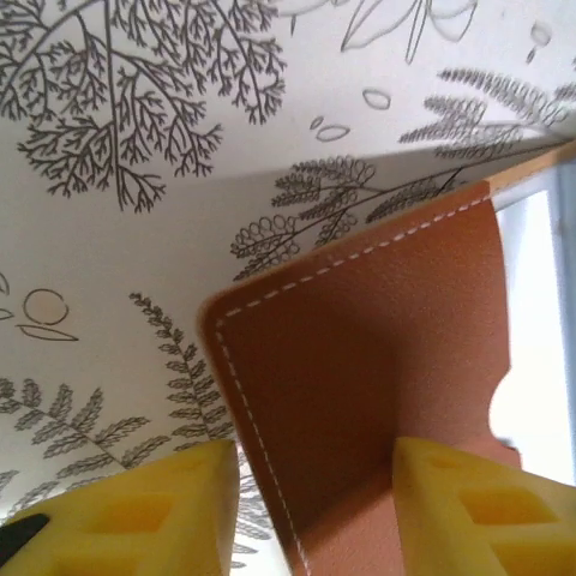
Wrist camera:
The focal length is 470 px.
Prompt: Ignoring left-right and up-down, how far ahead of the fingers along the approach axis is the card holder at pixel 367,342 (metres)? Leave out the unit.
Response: 0.006

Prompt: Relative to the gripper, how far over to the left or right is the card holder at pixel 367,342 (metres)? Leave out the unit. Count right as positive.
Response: +0.010

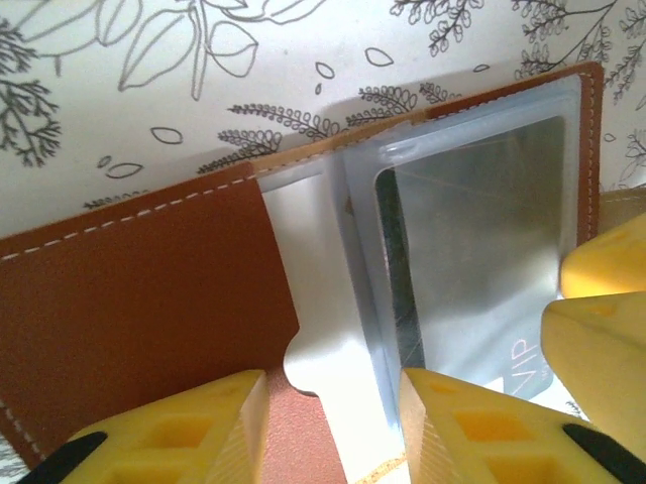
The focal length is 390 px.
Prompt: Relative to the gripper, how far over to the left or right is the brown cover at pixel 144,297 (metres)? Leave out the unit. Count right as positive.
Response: -0.038

